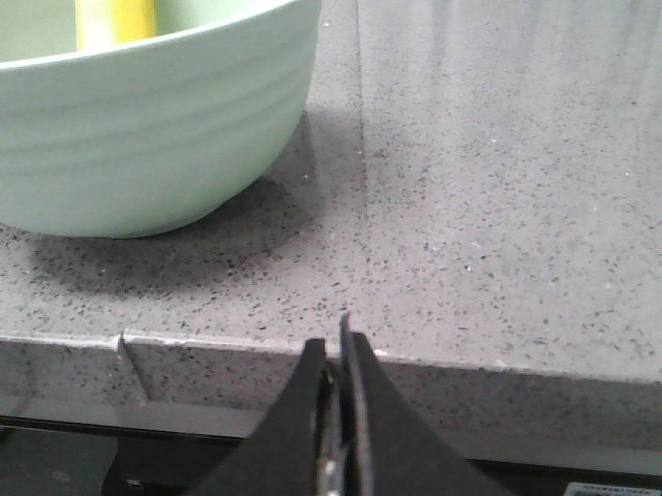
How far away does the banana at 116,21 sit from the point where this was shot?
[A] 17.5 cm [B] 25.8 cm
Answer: B
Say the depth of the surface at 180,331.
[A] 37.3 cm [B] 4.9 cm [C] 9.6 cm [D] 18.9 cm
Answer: D
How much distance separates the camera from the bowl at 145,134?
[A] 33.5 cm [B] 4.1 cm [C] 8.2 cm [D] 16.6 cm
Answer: D
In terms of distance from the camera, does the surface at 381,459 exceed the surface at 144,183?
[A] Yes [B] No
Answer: B
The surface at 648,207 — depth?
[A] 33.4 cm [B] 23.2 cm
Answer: B
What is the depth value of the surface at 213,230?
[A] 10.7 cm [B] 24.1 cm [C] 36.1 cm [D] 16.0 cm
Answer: B
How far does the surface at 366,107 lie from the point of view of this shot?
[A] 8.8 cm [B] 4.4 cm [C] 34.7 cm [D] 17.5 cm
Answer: C
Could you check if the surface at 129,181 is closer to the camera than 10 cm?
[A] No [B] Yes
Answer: A
